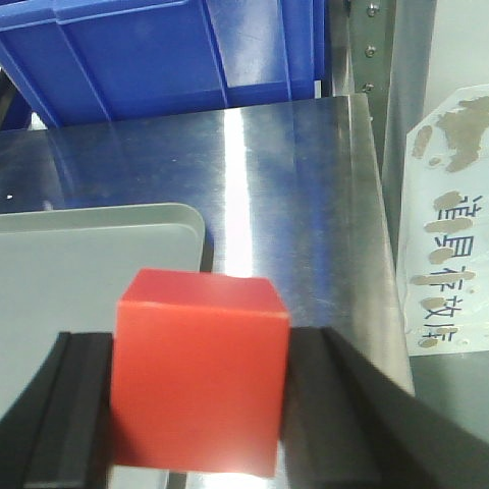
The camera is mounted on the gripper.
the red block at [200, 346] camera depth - 3.8in.
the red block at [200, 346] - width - 1.3in.
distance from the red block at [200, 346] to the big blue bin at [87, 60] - 18.2in.
